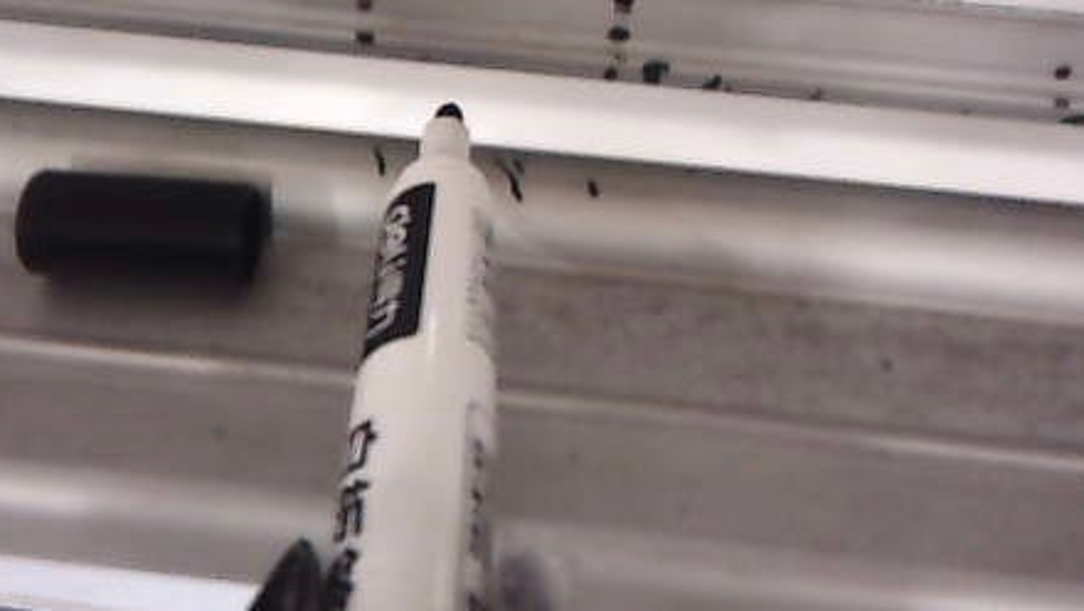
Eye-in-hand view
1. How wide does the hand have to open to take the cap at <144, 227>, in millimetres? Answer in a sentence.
The real-world width of the cap at <144, 227> is close to 14 mm.
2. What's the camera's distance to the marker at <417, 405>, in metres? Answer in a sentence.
The marker at <417, 405> sits 0.109 m from the camera.
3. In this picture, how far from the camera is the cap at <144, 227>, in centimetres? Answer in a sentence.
The cap at <144, 227> has a depth from the camera of 15.9 cm.
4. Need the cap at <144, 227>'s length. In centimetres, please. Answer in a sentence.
The physical length of the cap at <144, 227> comes to roughly 3.5 cm.
